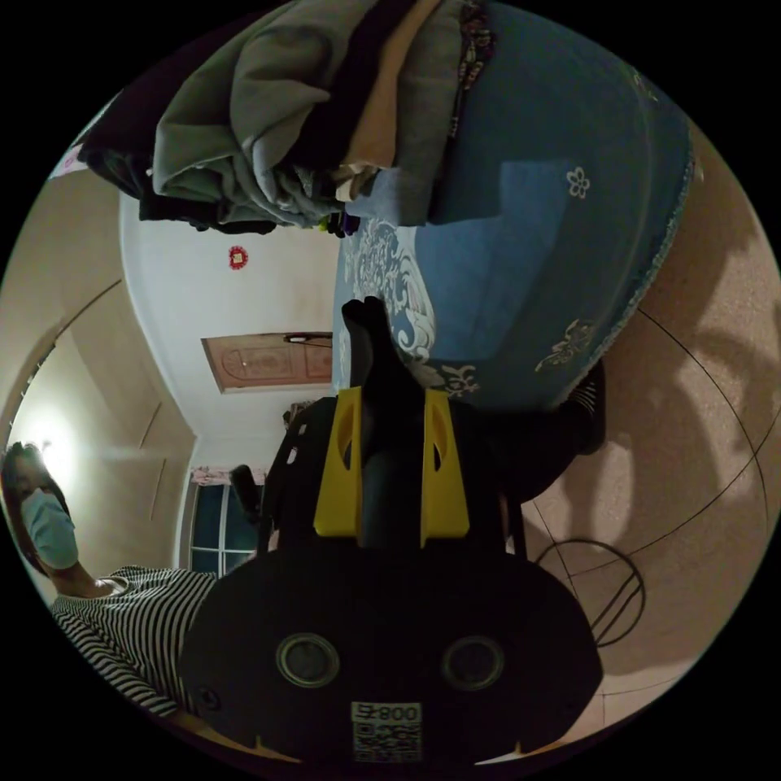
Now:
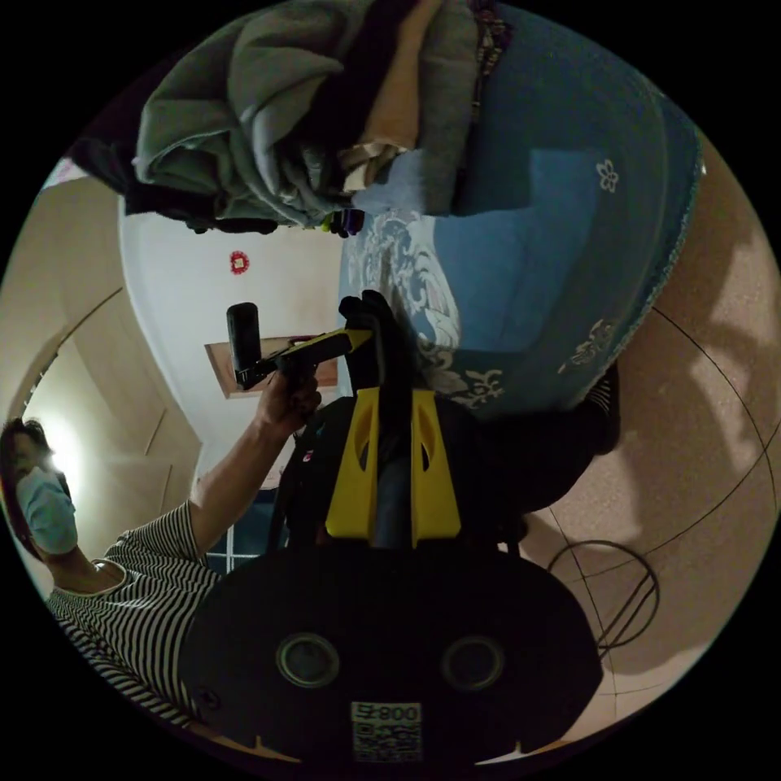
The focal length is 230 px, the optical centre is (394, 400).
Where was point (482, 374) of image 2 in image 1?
[457, 370]
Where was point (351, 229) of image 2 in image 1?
[347, 229]
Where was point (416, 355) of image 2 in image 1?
[398, 350]
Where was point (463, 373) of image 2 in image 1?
[439, 368]
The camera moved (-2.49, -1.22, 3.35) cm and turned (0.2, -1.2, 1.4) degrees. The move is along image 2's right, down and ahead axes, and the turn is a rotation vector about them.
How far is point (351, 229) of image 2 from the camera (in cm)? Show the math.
Match in image 1: (347, 229)
Lens distortion: too large to triangulate
Depth: about 77.1 cm
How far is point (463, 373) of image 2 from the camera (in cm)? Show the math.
Match in image 1: (439, 368)
Lens distortion: small
With the camera's turn undone = (439, 368) rotated by (-0.2, 1.2, -1.4) degrees = (443, 368)
Disparity in x = 443 - 463 = -20 px
Pixels from centre = 443 - 394 = 49 px
Depth = (focal length * move right - pixels from centre * move ahead) / disparity = (230 * (-2.49) - 49 * 3.35) / (-20) = (-572.7 - 164.15) / (-20) = -736.85 / (-20) = 36.8 cm
